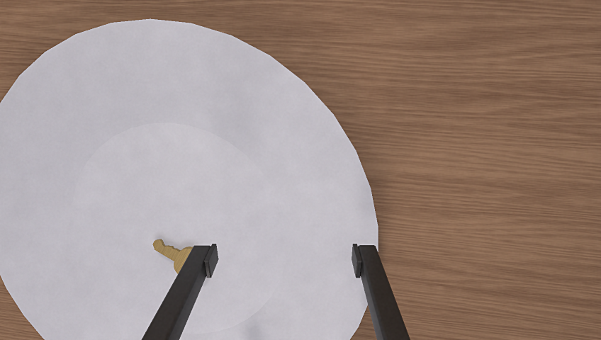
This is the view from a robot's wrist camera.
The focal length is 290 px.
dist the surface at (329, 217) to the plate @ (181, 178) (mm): 97
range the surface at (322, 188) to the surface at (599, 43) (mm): 161
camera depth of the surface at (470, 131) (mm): 162
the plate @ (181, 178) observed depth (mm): 183
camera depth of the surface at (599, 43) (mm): 147
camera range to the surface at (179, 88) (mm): 165
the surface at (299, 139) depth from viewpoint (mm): 162
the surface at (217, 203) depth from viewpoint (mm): 184
